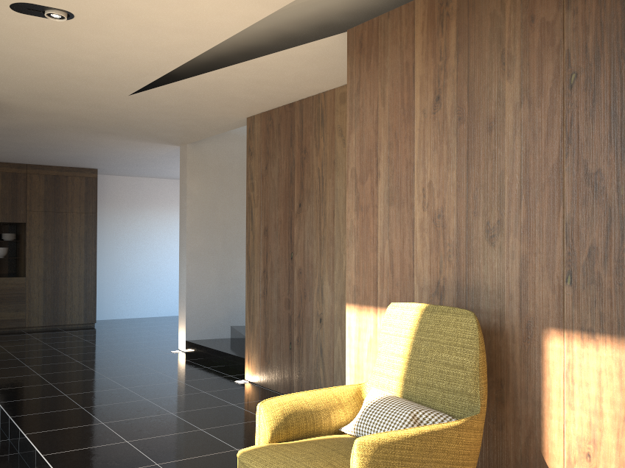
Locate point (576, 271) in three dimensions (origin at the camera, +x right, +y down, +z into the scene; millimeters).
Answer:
(1081, 152, 2708)

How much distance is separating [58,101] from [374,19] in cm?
345

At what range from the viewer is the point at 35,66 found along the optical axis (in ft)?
15.7

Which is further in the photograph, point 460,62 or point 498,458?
point 460,62

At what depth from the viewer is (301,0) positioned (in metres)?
4.36

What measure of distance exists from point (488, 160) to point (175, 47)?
2.32m

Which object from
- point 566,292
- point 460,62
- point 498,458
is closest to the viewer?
point 566,292

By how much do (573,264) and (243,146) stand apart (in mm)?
6456

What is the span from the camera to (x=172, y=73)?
6194 mm

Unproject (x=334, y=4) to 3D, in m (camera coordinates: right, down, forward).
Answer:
(0.15, -1.56, 4.43)

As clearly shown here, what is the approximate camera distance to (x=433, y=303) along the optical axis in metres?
3.37

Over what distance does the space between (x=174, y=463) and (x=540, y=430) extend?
2305 millimetres

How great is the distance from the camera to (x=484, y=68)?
3121 mm

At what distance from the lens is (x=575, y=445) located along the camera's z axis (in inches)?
106

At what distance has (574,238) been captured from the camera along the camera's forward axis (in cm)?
272

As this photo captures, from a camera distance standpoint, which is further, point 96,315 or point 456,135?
point 96,315

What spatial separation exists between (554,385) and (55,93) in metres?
4.69

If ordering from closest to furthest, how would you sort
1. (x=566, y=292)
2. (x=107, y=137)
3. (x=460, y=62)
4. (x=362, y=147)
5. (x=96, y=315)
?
(x=566, y=292) < (x=460, y=62) < (x=362, y=147) < (x=107, y=137) < (x=96, y=315)

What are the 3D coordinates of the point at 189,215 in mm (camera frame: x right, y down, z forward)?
(-1599, -234, 8416)

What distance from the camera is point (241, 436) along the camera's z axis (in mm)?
4669

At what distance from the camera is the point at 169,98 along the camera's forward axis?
584cm

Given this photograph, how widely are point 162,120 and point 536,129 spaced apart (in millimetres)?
4761

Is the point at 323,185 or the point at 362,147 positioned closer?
the point at 362,147
